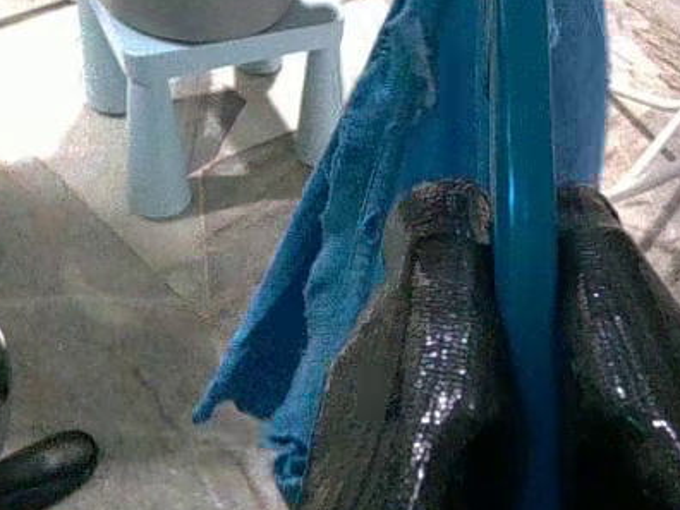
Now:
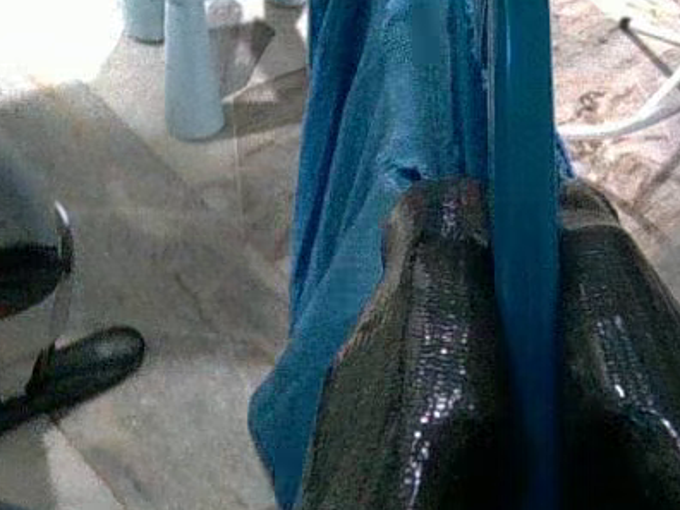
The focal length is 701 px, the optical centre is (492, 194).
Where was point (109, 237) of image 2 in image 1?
[63, 329]
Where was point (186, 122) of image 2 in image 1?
[150, 201]
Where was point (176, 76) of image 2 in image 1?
[139, 154]
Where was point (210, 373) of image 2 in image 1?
[170, 479]
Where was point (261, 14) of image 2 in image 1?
[232, 82]
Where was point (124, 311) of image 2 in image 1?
[76, 413]
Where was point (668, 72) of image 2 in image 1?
[650, 136]
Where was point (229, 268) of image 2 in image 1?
[193, 359]
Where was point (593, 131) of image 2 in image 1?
hidden
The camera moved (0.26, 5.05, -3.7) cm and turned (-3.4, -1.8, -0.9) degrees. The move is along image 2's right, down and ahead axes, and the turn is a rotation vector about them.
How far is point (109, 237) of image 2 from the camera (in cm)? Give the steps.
Same point in image 1: (63, 329)
Lens distortion: small
Without the rotation = (63, 329) rotated by (3.4, 1.8, 0.9) degrees = (95, 278)
Parallax in y = 278 - 237 = 41 px
Pixels from centre = 278 - 194 = 84 px
Depth = (focal length * move down - pixels from centre * move ahead) / parallax = (701 * 5.05 - 84 * (-3.7)) / 41 = (3540.05 - (-310.8)) / 41 = 3850.85 / 41 = 93.9 cm
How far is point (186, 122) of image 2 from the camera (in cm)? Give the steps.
Same point in image 1: (150, 201)
Lens distortion: small
Without the rotation = (150, 201) rotated by (3.4, 1.8, 0.9) degrees = (177, 154)
Parallax in y = 154 - 122 = 32 px
Pixels from centre = 154 - 194 = -40 px
Depth = (focal length * move down - pixels from centre * move ahead) / parallax = (701 * 5.05 - (-40) * (-3.7)) / 32 = (3540.05 - 148) / 32 = 3392.05 / 32 = 106.0 cm
